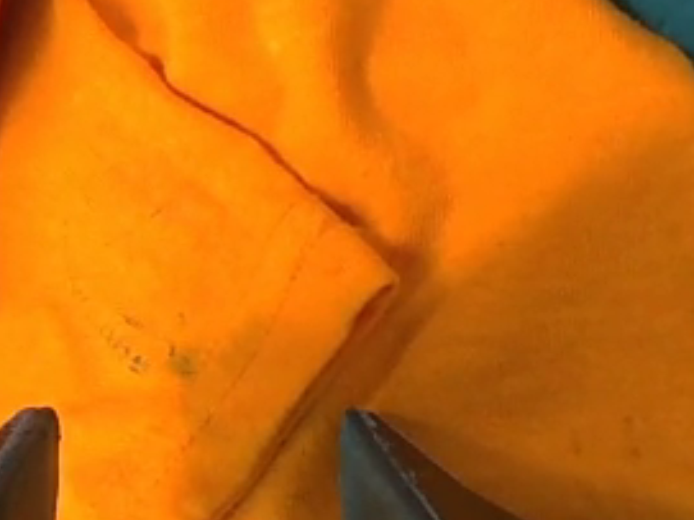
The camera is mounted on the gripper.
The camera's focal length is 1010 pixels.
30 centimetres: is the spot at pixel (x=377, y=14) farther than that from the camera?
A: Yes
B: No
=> B
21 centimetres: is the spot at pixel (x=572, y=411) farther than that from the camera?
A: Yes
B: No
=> B
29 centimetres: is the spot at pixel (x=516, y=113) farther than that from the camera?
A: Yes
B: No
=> B
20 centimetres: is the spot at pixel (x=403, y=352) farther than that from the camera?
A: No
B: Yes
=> A
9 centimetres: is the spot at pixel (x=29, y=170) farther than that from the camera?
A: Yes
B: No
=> A
